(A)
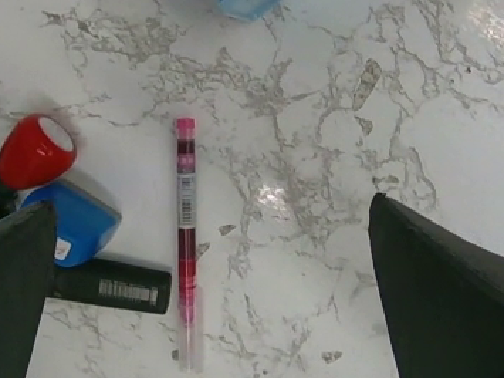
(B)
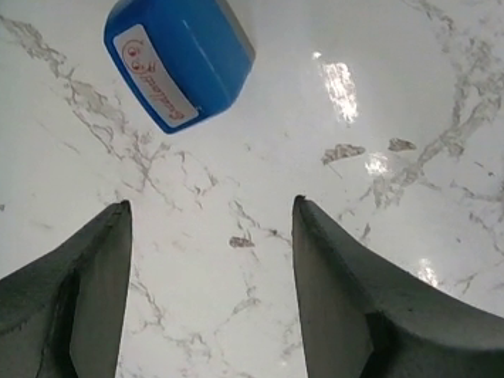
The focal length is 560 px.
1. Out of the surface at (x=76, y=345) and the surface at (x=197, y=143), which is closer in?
the surface at (x=76, y=345)
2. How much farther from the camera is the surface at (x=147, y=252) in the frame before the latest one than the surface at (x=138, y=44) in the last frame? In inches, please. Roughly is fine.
7 in
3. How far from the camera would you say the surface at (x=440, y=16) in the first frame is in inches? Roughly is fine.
11 in
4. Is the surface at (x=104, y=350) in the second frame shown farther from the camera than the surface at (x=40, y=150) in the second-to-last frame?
no
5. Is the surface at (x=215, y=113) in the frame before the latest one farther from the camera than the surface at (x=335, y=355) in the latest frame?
yes
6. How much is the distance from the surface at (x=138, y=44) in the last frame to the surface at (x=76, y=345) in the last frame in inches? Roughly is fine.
3 in
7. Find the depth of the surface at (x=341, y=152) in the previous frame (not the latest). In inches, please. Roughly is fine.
11 in
